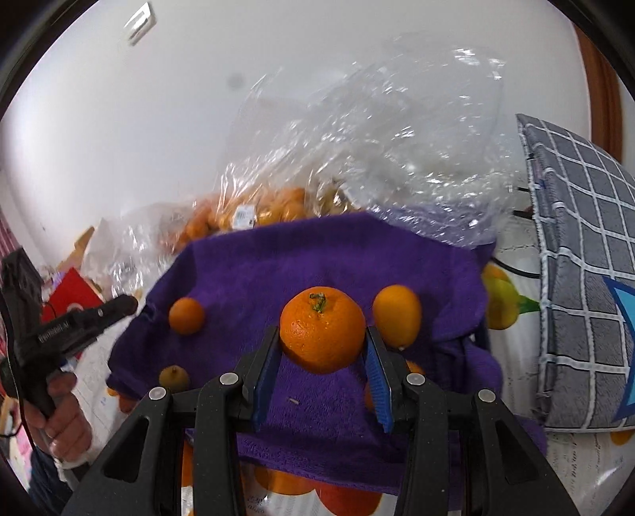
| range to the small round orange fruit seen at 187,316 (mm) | 213 |
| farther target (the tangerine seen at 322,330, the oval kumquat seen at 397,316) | oval kumquat |
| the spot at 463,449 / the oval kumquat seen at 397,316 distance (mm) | 97 |
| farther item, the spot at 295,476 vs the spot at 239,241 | spot at 239,241 |
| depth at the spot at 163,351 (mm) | 214 |
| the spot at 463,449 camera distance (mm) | 50 |
